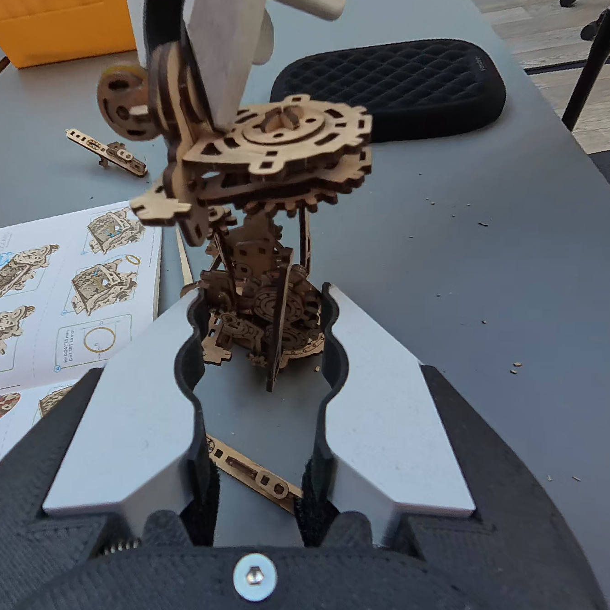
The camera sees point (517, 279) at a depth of 0.215 metres.
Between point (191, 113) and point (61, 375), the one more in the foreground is point (191, 113).
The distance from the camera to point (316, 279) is 0.224 metres.
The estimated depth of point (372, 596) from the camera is 0.048 metres.
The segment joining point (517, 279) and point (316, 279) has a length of 0.109 metres.
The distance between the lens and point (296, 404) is 0.178 metres.
